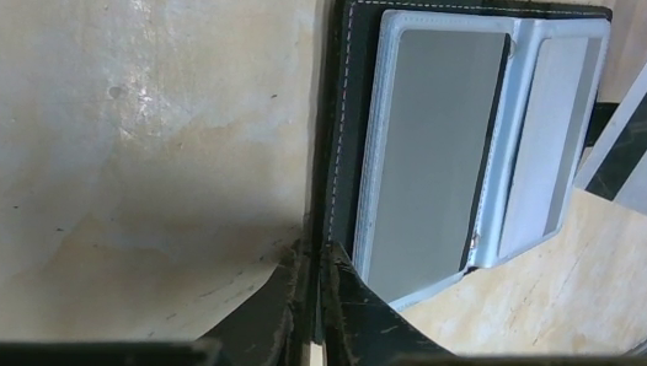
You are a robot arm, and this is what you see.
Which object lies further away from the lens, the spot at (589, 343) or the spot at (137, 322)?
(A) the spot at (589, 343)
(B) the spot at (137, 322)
A
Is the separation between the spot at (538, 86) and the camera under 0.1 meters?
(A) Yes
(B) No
B
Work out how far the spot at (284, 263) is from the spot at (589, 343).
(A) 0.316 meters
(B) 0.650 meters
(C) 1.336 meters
A
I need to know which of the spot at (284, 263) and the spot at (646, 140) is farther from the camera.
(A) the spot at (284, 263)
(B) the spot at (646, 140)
B
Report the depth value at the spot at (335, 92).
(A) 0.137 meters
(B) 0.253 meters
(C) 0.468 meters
A
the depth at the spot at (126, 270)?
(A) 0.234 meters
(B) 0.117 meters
B
